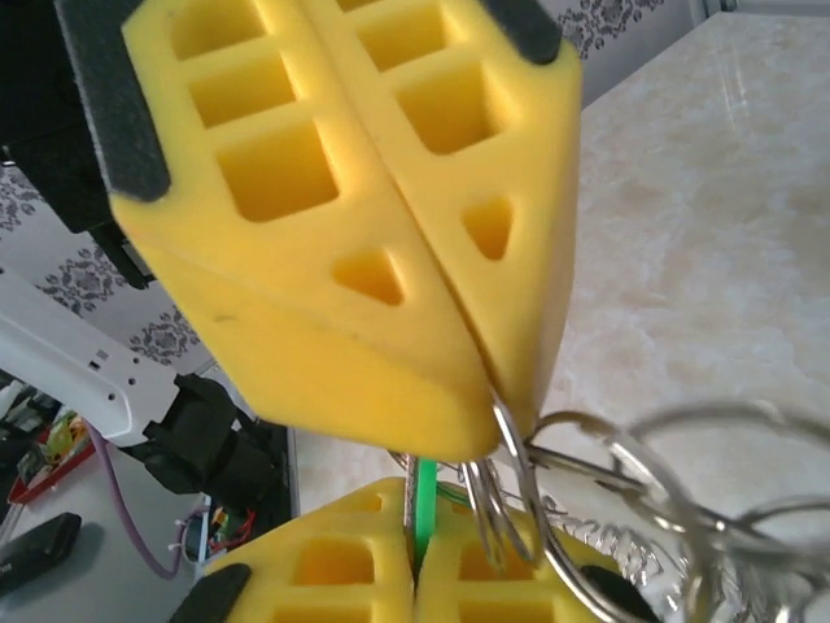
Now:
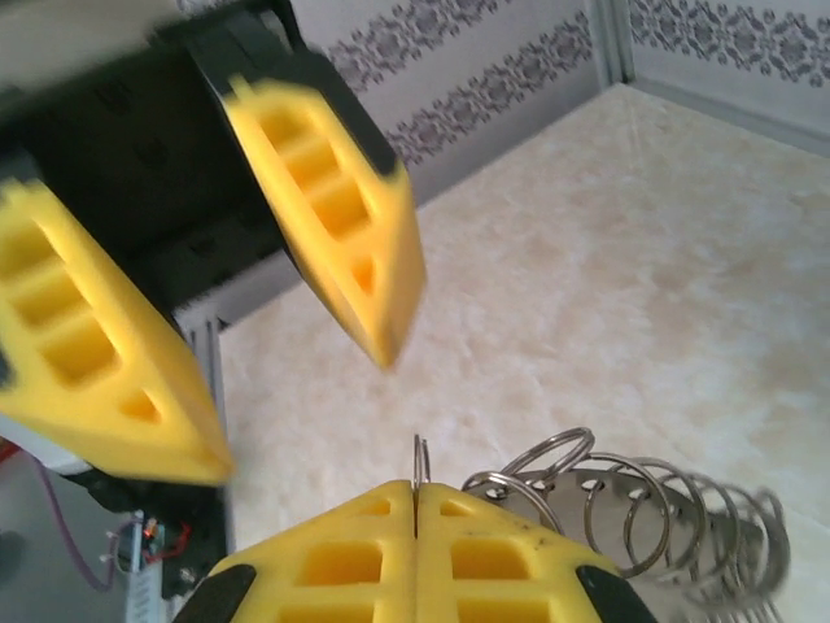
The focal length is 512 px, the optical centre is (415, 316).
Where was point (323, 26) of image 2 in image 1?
out of view
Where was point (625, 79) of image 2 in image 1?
[725, 8]
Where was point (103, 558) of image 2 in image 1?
[170, 547]
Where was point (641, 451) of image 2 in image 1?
[798, 403]
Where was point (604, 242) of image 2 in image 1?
[718, 174]
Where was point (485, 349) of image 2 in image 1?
[578, 305]
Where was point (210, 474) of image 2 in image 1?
moved
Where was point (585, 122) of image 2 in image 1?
[679, 58]
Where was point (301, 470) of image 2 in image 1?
[371, 450]
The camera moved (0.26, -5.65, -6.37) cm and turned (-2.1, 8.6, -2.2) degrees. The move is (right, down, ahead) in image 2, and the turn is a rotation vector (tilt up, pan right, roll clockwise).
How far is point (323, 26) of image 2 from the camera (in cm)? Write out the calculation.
Same point in image 1: out of view, so can't triangulate
Depth ≈ 62.4 cm
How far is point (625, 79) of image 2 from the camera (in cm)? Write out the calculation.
Same point in image 1: (725, 8)
Lens distortion: small
Corrected for the turn = (725, 8) rotated by (2.1, -8.6, 2.2) degrees = (644, 17)
Disparity in y = 17 − 79 = -62 px
Pixels from centre = 17 − 316 = -299 px
Depth = (focal length × move down − pixels from centre × move ahead) / disparity = (512 × (-5.65) − (-299) × (-6.37)) / (-62) = (-2892.8 − 1904.63) / (-62) = -4797.43 / (-62) = 77.4 cm
